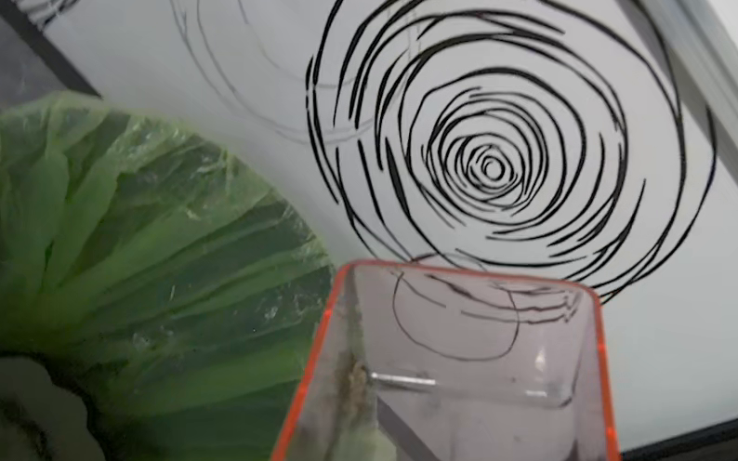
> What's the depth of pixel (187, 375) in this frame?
roughly 34.4cm
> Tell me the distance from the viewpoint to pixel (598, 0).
roughly 39.0cm
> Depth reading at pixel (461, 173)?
roughly 50.0cm
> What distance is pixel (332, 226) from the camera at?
roughly 57.5cm
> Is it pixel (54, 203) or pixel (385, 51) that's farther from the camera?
pixel (385, 51)
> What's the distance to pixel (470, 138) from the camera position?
roughly 47.9cm
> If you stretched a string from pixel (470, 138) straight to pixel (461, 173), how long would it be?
roughly 3.2cm
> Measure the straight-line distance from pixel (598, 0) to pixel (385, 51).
roughly 16.0cm
